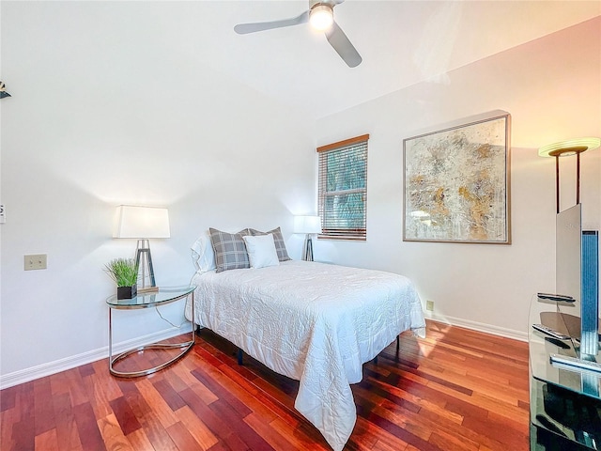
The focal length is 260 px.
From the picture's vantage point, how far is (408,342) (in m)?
2.48

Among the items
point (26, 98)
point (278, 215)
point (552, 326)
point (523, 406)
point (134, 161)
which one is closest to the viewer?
point (552, 326)

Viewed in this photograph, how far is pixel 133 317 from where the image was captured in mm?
2373

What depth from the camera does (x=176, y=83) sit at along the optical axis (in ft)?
8.73

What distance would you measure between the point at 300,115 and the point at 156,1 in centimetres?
225

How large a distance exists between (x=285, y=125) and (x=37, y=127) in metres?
2.65

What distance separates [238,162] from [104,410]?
2566mm

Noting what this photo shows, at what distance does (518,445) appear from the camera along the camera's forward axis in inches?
51.4

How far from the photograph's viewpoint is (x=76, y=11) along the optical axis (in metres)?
2.02

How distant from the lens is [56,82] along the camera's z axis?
201 cm

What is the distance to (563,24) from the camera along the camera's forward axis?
7.32 feet

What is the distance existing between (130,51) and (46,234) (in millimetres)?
1730

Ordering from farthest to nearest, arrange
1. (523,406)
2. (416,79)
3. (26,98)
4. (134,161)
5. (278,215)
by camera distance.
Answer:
1. (278,215)
2. (416,79)
3. (134,161)
4. (26,98)
5. (523,406)

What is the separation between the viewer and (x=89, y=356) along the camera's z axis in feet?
7.04

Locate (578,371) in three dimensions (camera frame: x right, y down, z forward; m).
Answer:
(0.91, 0.48, 0.85)

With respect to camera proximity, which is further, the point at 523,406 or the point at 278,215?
the point at 278,215

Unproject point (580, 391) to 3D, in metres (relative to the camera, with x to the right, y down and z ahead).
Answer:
(0.82, 0.48, 0.75)

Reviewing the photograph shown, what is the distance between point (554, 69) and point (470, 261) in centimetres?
190

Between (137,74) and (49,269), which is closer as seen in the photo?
(49,269)

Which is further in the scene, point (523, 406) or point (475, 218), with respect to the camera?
point (475, 218)

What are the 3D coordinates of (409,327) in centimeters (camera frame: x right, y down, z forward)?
(92, 86, 218)

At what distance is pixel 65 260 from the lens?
2037mm

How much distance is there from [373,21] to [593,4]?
1.69 m
